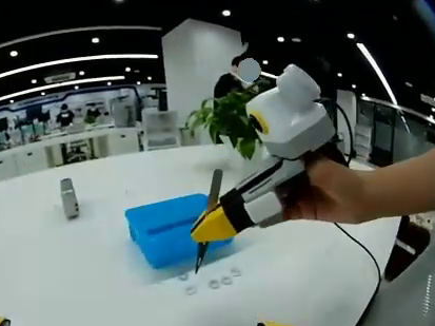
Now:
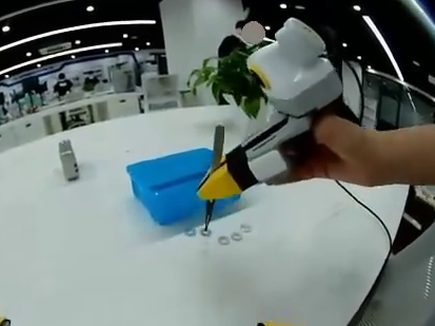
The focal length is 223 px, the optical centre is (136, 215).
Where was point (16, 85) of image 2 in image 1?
[20, 112]
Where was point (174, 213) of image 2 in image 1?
[168, 257]
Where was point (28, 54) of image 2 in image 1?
[34, 81]
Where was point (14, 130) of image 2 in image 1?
[15, 157]
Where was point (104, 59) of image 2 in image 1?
[106, 92]
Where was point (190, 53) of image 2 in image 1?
[189, 90]
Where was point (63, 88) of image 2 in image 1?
[65, 119]
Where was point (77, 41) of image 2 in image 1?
[81, 72]
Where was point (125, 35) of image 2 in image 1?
[128, 68]
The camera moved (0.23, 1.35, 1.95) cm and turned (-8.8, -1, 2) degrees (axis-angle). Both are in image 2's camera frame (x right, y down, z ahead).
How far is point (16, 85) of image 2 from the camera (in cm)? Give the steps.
Same point in image 1: (20, 112)
Lens distortion: too large to triangulate
Depth: about 426.9 cm
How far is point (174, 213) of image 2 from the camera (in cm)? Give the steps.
Same point in image 1: (168, 257)
Lens distortion: small
Without the rotation = (168, 257) rotated by (8.8, 1, -2) degrees = (172, 221)
Shift in y = 221 - 213 = 8 px, too small to triangulate
Depth: about 30.2 cm
